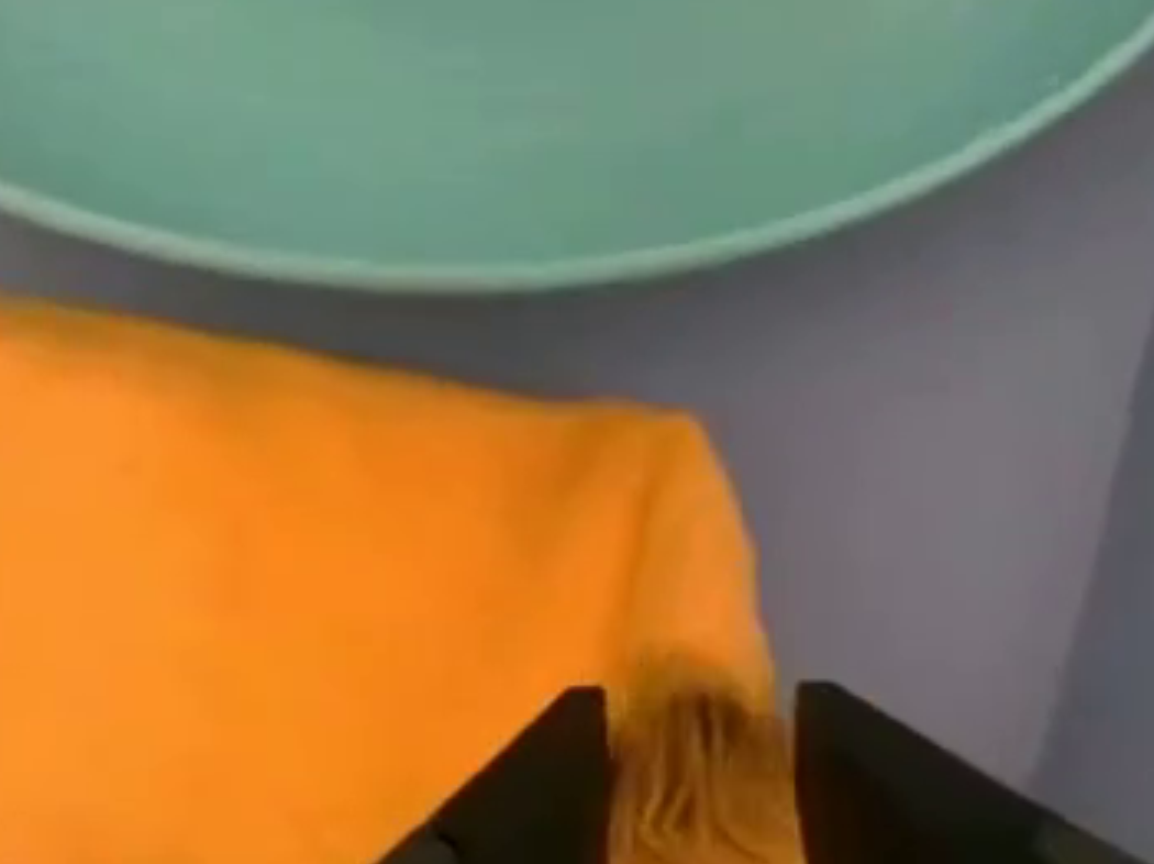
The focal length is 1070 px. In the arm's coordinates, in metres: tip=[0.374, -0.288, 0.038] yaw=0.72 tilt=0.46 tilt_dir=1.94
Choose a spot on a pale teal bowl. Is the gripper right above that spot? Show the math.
Pale teal bowl: pixel (354, 107)
Going straight down, the gripper lands at: (672, 711)
Offset right in the picture ≈ -0.036 m
Offset up in the picture ≈ 0.078 m
Picture right, in the arm's axes = (cos(yaw), sin(yaw)) = (cos(0.72), sin(0.72)) = (0.752, 0.659)
Picture up, in the arm's axes = (-sin(yaw), cos(yaw)) = (-0.659, 0.752)
Move = offset right · picture right + offset up · picture up = -0.036 · (0.752, 0.659) + 0.078 · (-0.659, 0.752) = (-0.078, 0.035) m
Target = tip + move = (0.374, -0.288) + (-0.078, 0.035) = (0.296, -0.253) m
Length of the move = √((-0.078)² + 0.035²) = 0.085 m
Lined up (within 0.02 m)? 0.085 ≥ 0.02, so no
